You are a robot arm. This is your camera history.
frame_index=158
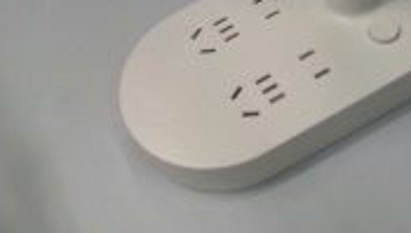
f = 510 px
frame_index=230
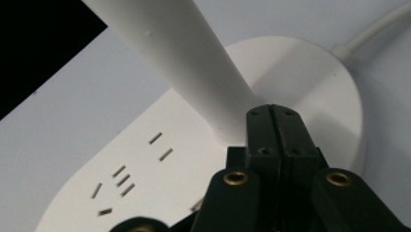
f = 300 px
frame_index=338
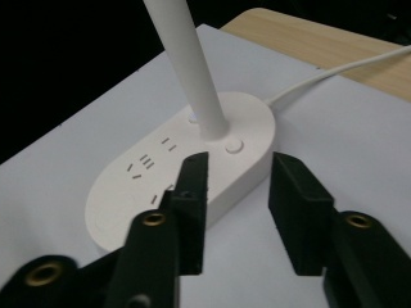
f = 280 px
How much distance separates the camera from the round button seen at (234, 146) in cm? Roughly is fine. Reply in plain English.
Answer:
The range from the camera to the round button seen at (234, 146) is 22cm.
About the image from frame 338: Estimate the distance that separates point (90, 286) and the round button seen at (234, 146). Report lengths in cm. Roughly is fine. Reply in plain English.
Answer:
The distance separating point (90, 286) and the round button seen at (234, 146) is roughly 17cm.
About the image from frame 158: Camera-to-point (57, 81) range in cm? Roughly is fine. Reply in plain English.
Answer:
Along the camera's viewing axis, point (57, 81) is 31cm out.
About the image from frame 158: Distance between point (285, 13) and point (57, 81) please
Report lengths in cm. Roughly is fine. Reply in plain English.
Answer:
Measured point to point, point (285, 13) and point (57, 81) are 15cm apart.
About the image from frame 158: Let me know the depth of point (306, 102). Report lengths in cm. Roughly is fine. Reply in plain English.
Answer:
Point (306, 102) sits 24cm from the camera.
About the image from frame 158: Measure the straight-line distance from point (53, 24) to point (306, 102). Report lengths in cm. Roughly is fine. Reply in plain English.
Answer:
The distance of point (53, 24) from point (306, 102) is about 19cm.
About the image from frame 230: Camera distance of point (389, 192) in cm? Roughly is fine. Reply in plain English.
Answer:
From where the picture was taken, point (389, 192) is about 12cm away.
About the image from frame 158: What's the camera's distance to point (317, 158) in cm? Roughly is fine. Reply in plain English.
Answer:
Seen from the camera, point (317, 158) lies at a depth of 25cm.
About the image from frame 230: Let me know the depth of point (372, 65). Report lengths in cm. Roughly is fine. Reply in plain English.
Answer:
Point (372, 65) is at a depth of 15cm.
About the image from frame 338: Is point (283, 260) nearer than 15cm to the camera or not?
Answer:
no
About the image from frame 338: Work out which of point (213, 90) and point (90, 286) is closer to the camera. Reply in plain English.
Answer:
Of point (90, 286) and point (213, 90), the one nearer the lens is point (90, 286).
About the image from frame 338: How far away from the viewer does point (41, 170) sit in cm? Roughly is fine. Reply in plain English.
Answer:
From where the picture was taken, point (41, 170) is about 32cm away.
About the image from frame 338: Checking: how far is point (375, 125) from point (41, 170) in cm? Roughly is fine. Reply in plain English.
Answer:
The direct distance between point (375, 125) and point (41, 170) works out to 35cm.
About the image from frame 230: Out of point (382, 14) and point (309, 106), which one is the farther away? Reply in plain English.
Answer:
Seen from the camera, of point (382, 14) and point (309, 106) the further one is point (382, 14).
